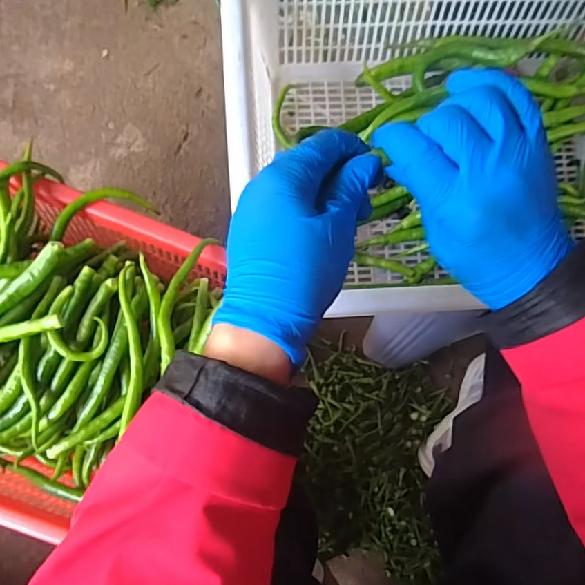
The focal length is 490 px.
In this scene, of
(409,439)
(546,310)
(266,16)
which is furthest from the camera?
(409,439)

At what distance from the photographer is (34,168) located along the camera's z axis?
1.856 feet

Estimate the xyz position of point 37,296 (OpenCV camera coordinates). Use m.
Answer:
(-0.262, 0.011, 0.524)

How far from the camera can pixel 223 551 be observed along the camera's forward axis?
7.87 inches

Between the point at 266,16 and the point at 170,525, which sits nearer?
the point at 170,525

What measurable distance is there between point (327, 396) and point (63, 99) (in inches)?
25.79

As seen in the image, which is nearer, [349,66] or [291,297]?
[291,297]

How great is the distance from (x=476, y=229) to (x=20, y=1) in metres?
0.98

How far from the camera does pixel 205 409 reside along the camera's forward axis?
20.7 centimetres

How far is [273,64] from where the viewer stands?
0.61m

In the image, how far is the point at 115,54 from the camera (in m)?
0.91

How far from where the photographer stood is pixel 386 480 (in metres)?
0.70

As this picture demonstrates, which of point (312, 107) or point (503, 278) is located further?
point (312, 107)

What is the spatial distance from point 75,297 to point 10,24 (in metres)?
0.66

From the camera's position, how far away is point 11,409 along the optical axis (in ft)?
1.64

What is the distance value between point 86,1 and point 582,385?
39.20 inches

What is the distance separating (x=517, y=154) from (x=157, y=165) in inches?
27.83

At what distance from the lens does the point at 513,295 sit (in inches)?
10.62

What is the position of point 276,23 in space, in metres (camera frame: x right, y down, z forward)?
(-0.014, -0.272, 0.574)

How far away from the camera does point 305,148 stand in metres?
0.25

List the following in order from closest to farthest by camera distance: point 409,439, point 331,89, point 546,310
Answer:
point 546,310 → point 331,89 → point 409,439

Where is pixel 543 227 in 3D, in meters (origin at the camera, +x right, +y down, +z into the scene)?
(0.131, -0.031, 0.258)

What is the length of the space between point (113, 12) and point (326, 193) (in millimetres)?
851
